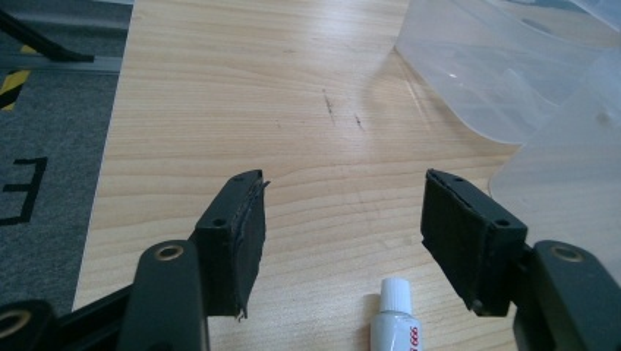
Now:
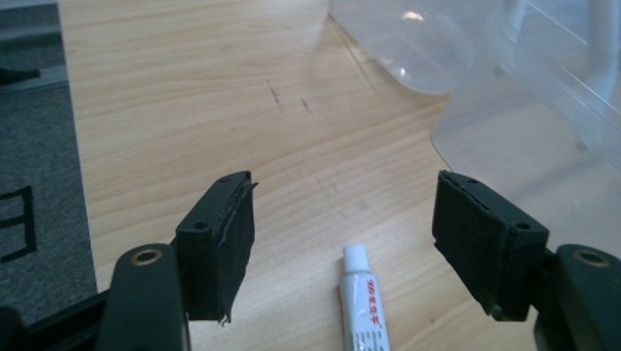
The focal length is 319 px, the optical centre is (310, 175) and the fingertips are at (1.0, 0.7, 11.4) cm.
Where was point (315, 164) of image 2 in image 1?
[360, 183]
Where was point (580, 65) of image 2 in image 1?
out of view
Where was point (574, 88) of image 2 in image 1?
out of view
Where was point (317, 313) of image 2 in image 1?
out of view
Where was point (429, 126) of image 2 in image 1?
[488, 176]
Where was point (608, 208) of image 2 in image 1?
out of view
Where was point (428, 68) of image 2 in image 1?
[494, 118]
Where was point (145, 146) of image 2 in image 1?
[183, 119]
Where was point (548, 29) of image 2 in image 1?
out of view
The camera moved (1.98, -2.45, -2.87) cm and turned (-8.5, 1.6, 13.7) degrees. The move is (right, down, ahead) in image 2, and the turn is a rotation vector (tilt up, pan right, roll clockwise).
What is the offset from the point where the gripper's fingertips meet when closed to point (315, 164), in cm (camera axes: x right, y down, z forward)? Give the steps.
In image 1: (360, 183)
Lens distortion: small
Corrected for the turn = (360, 183) rotated by (8.5, -1.6, -13.7) degrees = (346, 125)
Shift in y = 125 − 164 = -39 px
Pixels from centre = 125 − 175 = -50 px
Depth = (focal length × move down − pixels from centre × move ahead) ÷ shift = (319 × (-2.45) − (-50) × (-2.87)) ÷ (-39) = (-781.55 − 143.5) ÷ (-39) = -925.05 ÷ (-39) = 23.7 cm
Right of the camera = (x − centre x) × depth ÷ focal length = (315 − 310) × 23.7 ÷ 319 = 0.4 cm
Down from the camera = (y − centre y) × depth ÷ focal length = (164 − 175) × 23.7 ÷ 319 = -0.8 cm
From the fingertips = (right, down, depth) − fingertips = (0.4, -0.8, 23.7) − (1.0, 0.7, 11.4) = (-0.6, -1.5, 12.3) cm
Between the fingers? no
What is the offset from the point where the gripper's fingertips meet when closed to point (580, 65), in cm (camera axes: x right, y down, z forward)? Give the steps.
In image 1: out of view, so can't triangulate
Estimated depth ≈ 15.0 cm
Right of the camera ≈ 12.8 cm
Down from the camera ≈ -5.3 cm
From the fingertips = (right, down, depth) − fingertips = (12.8, -5.3, 15.0) − (1.0, 0.7, 11.4) = (11.8, -6.0, 3.6) cm
Between the fingers? no
